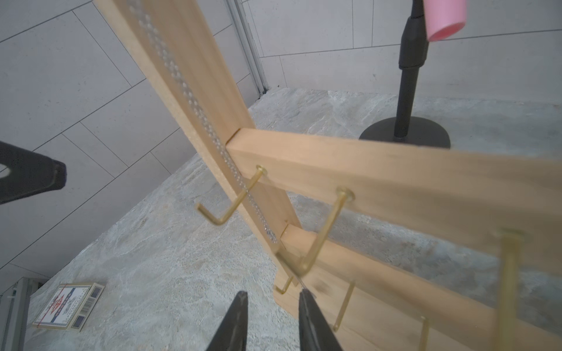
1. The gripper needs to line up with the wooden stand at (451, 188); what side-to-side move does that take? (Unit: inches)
Right: 2.0 in.
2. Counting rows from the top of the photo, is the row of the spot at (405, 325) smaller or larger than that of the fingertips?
Larger.
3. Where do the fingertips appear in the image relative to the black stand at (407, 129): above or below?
Below.
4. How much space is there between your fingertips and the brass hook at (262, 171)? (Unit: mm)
58 mm.
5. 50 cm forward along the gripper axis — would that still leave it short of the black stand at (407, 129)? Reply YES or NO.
NO.
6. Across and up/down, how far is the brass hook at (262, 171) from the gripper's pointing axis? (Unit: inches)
Left: 0.2 in, up: 2.0 in.
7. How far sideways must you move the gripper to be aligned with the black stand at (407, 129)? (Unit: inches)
Right: 7.3 in.
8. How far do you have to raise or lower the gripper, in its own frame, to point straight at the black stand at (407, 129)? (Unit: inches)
Up: 1.2 in.
